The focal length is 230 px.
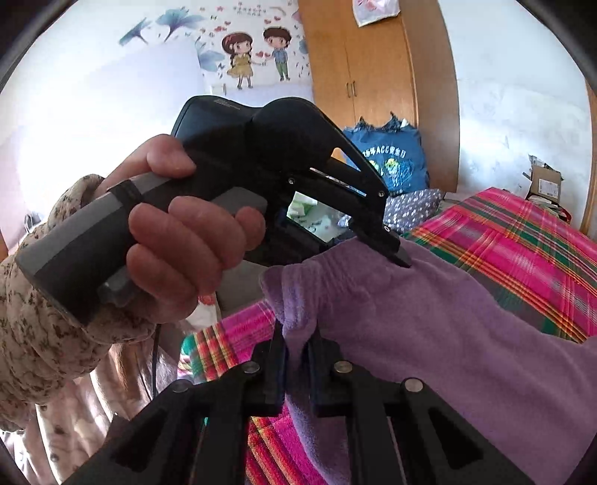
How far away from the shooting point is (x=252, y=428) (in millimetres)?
118

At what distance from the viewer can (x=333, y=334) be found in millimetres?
133

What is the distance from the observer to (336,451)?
0.085m

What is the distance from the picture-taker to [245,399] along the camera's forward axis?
2.54 inches

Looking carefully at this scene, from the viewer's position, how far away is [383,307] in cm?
14.7

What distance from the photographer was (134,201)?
0.226ft

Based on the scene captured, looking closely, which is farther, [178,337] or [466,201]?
[178,337]

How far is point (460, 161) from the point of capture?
1.109 m

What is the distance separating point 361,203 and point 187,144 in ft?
0.357

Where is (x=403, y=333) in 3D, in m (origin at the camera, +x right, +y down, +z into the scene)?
(0.071, 0.047, 0.134)

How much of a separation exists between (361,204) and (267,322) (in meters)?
0.126

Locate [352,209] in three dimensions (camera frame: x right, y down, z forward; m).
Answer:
(0.037, -0.034, 0.145)

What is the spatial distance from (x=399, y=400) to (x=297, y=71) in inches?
69.21

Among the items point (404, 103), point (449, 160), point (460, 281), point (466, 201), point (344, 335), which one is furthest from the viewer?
point (449, 160)

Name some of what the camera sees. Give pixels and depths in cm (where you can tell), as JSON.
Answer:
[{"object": "blue printed bag", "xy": [392, 157], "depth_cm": 62.0}, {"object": "purple fleece garment", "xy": [429, 328], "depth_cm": 13.6}, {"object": "cardboard box", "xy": [545, 183]}, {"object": "wooden wardrobe", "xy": [366, 67]}]

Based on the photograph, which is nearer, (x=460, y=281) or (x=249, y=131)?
(x=249, y=131)

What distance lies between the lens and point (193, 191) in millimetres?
90
